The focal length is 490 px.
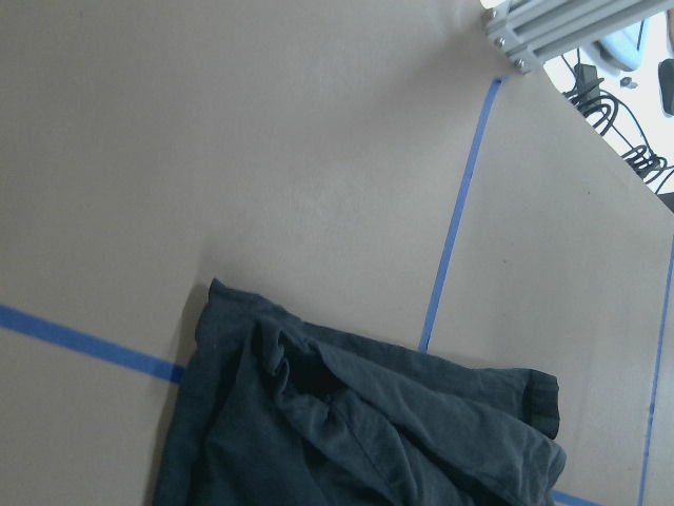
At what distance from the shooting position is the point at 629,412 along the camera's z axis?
1.882ft

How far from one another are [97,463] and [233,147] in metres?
0.198

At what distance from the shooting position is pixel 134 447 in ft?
0.879

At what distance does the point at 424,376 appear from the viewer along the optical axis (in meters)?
0.384

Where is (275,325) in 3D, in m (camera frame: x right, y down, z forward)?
(-0.039, 0.044, 0.310)

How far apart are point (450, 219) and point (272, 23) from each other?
21.1 centimetres

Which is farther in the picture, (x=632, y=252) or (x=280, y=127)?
(x=632, y=252)

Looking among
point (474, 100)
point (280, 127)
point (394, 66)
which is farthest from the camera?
point (474, 100)

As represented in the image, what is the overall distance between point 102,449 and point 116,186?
0.143 m

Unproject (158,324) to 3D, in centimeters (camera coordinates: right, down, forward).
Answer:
(-10.2, 3.9, 28.1)

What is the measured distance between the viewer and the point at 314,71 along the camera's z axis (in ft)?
1.166

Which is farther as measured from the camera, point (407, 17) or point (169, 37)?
point (407, 17)

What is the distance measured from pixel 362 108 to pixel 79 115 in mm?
199

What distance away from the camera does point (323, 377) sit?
0.325m

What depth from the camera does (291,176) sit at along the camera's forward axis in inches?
13.33

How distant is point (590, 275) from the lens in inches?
21.54

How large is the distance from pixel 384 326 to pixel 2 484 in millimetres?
250

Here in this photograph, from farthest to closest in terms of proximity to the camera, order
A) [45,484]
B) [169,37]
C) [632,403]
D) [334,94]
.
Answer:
[632,403]
[334,94]
[169,37]
[45,484]

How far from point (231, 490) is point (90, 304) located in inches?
5.30

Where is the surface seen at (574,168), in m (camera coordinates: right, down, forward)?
(0.263, -0.097, 0.543)

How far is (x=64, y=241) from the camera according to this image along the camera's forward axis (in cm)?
25.8

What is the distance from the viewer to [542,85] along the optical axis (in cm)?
51.7

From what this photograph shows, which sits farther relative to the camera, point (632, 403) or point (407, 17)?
point (632, 403)
